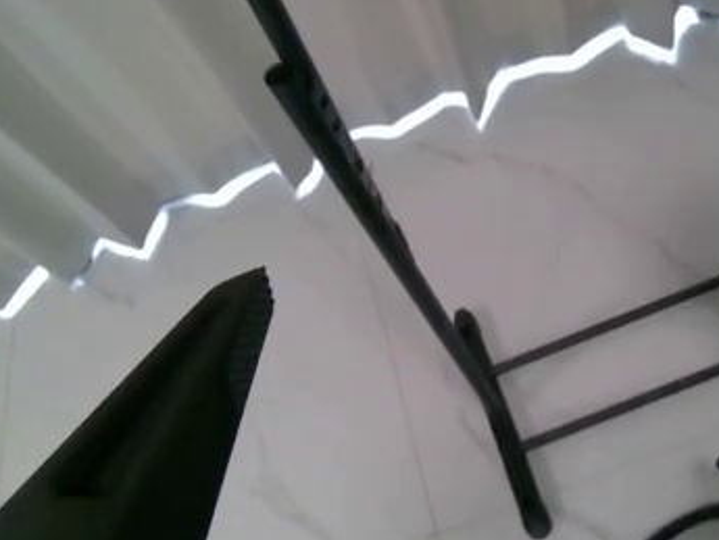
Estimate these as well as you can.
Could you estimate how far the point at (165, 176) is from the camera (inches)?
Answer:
59.8 inches
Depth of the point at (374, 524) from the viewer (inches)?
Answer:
41.6 inches
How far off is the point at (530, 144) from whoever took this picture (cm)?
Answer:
134.6 centimeters
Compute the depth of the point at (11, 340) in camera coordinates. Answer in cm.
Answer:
156.2 centimeters
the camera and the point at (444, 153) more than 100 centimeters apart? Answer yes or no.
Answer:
yes
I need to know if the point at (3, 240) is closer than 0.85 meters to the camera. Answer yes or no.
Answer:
no
